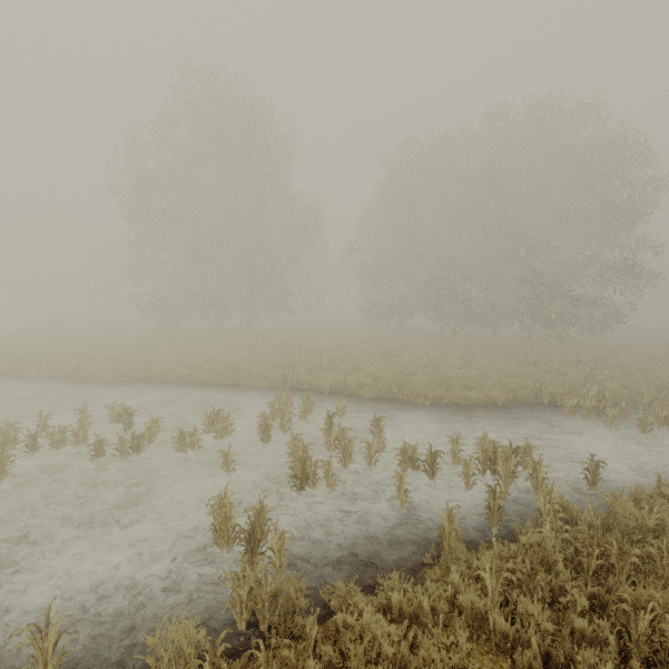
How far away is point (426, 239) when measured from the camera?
29.6 m

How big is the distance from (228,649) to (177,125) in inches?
1088

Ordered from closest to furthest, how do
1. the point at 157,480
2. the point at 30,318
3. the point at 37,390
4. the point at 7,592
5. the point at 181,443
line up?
1. the point at 7,592
2. the point at 157,480
3. the point at 181,443
4. the point at 37,390
5. the point at 30,318

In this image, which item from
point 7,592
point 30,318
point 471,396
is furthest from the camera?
point 30,318

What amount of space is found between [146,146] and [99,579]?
26593 millimetres

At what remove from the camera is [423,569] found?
505 centimetres

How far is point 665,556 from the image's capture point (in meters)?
4.64

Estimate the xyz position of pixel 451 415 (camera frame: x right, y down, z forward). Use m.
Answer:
(3.83, 2.65, 11.69)

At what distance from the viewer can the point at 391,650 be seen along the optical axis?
347 cm

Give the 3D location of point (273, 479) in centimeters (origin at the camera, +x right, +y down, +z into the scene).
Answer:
(-133, 314, 784)

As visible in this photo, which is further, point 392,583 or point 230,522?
point 230,522

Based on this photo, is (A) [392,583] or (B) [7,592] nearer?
(A) [392,583]

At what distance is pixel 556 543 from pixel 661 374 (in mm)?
16679

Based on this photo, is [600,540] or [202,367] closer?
[600,540]

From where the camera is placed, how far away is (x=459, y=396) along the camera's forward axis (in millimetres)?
12796

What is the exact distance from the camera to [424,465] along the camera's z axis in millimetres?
7607

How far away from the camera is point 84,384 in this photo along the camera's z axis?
14695 millimetres

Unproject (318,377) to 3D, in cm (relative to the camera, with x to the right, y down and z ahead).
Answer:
(-66, 185, 1533)

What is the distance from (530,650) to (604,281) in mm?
24640

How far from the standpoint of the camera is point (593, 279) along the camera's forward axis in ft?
76.3
